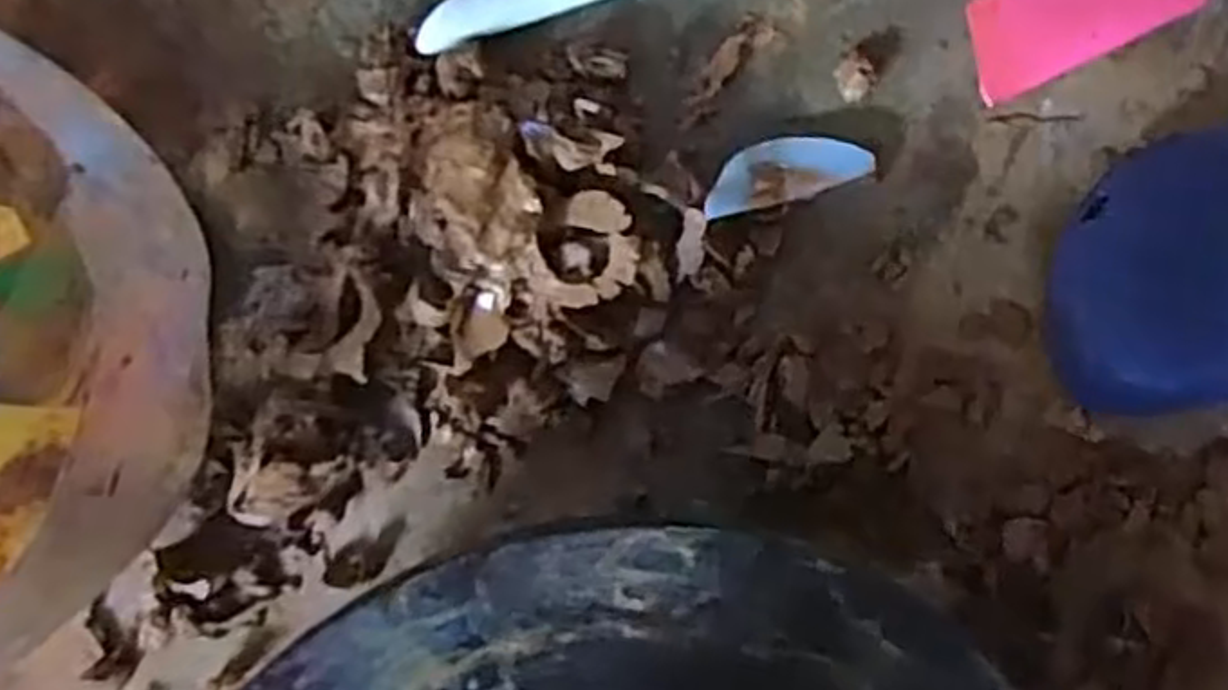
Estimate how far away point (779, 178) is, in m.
0.47
